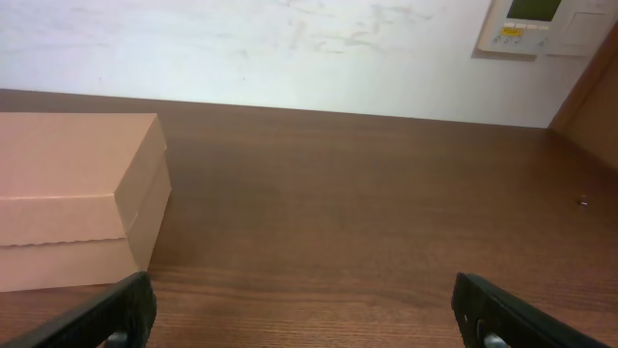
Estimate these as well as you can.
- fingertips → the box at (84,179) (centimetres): 20.8
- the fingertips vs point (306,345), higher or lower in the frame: higher
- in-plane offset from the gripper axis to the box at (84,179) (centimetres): 16.1 to the left, 2.6 down
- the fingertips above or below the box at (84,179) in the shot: below
